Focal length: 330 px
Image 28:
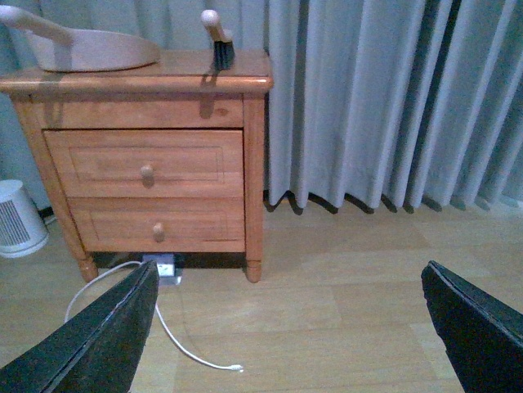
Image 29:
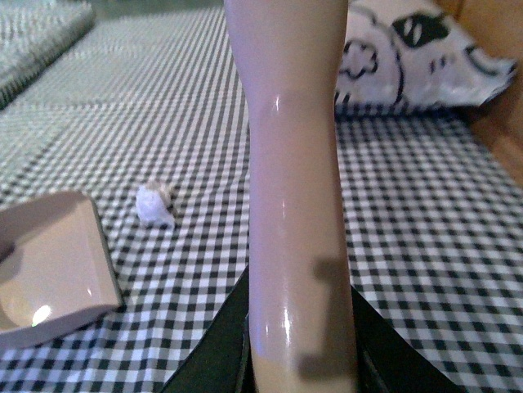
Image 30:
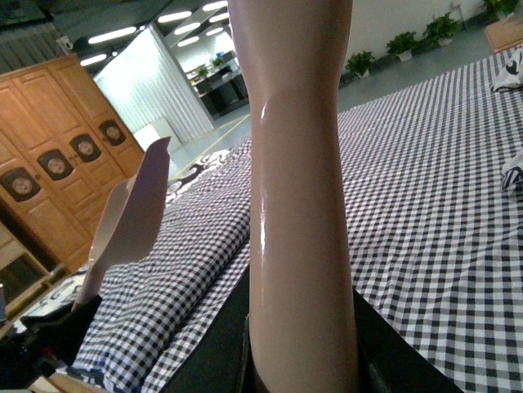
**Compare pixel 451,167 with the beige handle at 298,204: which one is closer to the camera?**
the beige handle at 298,204

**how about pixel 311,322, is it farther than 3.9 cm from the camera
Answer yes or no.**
yes

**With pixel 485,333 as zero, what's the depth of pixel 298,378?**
approximately -36.2 cm

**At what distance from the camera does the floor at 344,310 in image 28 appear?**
approximately 77.4 cm

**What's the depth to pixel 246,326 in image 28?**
approximately 73.7 cm

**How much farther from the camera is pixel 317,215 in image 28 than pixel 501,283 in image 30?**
65.2 cm

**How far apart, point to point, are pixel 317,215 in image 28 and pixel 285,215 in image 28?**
approximately 10.7 cm

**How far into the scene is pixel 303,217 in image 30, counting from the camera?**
approximately 7.2 cm

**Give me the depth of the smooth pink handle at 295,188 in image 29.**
approximately 7.9 cm

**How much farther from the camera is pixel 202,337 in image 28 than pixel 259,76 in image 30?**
62.5 cm

